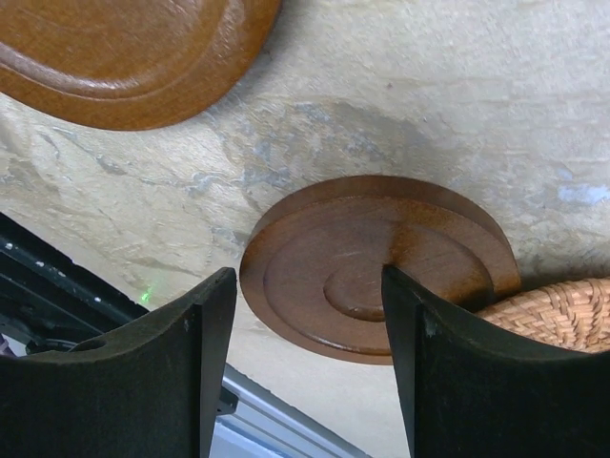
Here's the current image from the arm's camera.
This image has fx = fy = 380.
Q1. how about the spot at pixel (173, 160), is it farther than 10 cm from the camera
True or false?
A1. true

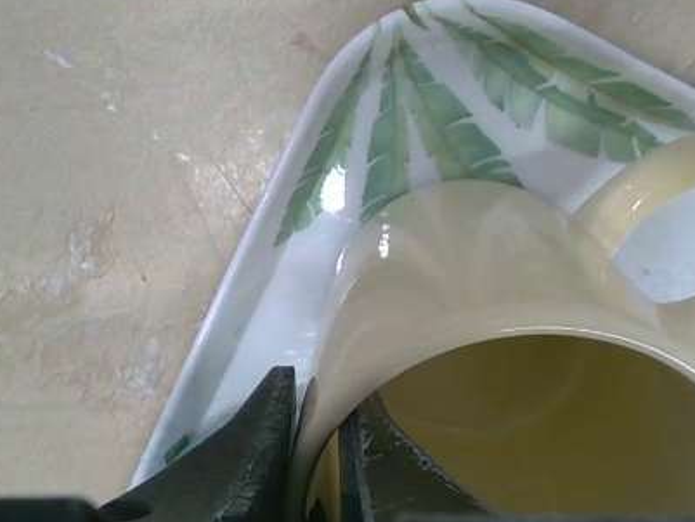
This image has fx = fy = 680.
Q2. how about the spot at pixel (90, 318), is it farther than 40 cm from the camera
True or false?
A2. false

